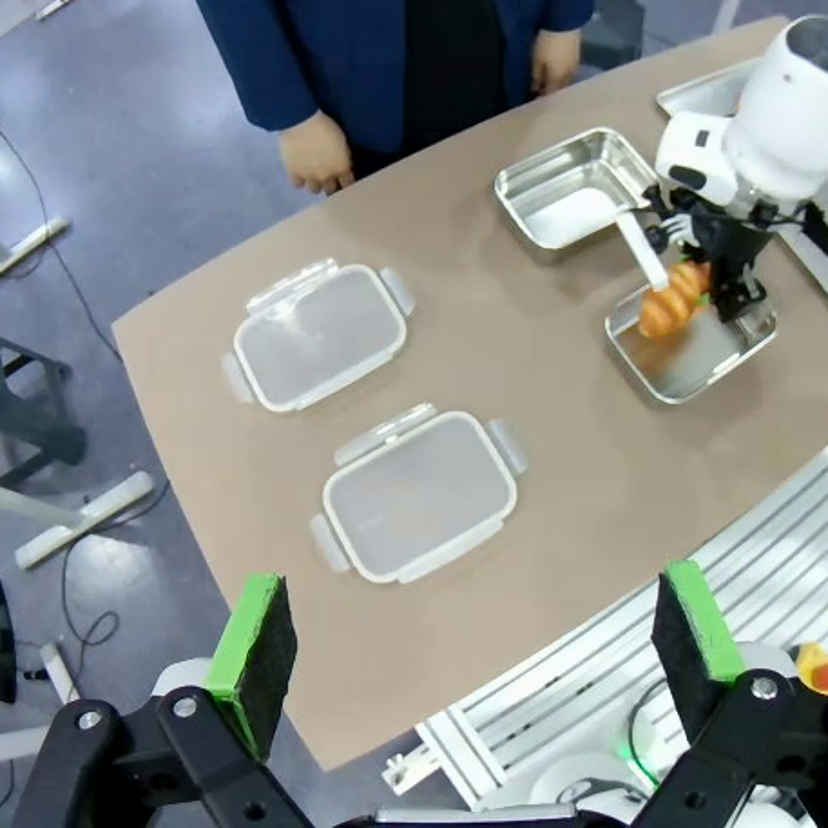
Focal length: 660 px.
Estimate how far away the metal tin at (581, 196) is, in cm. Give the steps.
Actual span ≈ 12.0 cm
Edges: (553, 146), (601, 229)
Apparent span = sqrt((601 - 553)^2 + (229 - 146)^2) = 96 px
Distance from the camera = focal length * actual span / apparent span = 660 * 12.0 / 96 = 82.5 cm
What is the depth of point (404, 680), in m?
0.626
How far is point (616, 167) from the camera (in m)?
0.800
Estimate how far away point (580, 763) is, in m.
0.699
